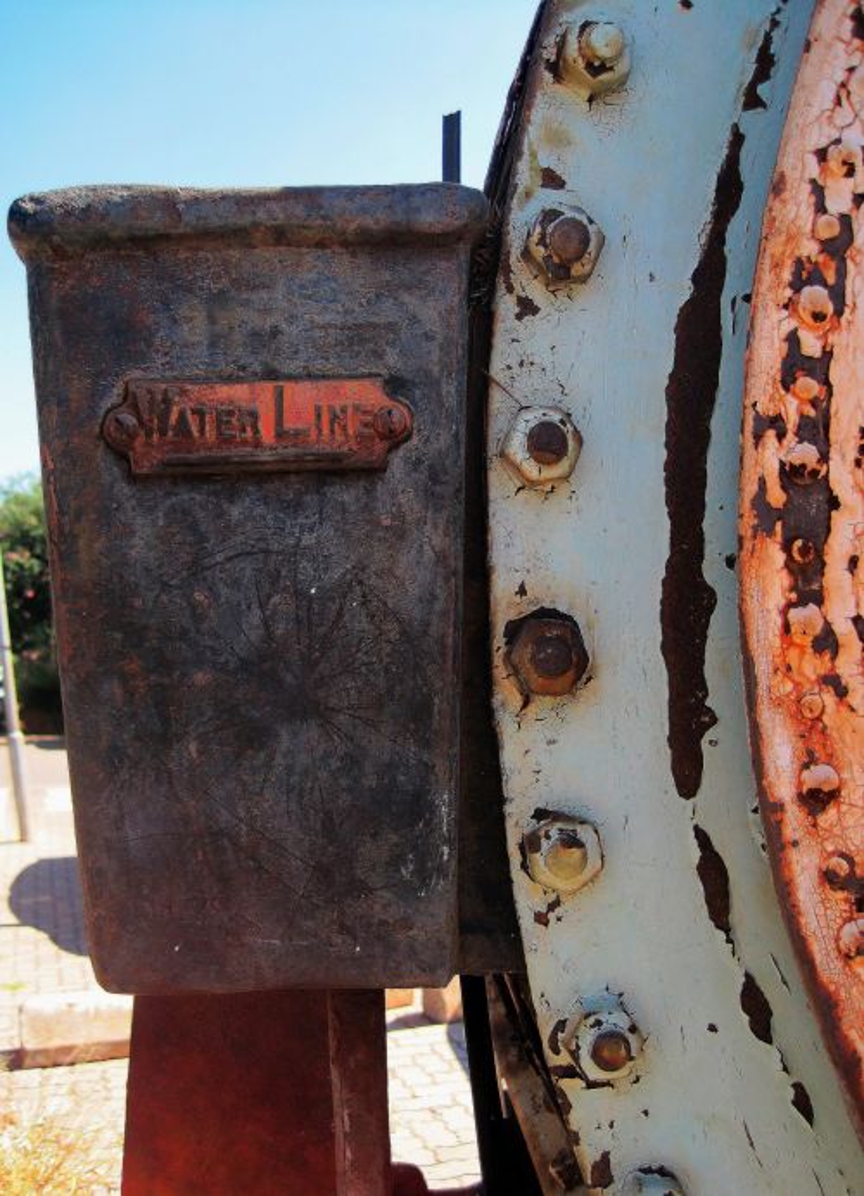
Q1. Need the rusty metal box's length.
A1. Around 316 mm

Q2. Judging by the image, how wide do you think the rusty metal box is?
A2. Around 161 mm

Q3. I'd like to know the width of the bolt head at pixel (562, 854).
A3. Around 34 mm

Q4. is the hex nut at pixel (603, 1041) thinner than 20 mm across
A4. No

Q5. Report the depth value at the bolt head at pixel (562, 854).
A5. Around 802 mm

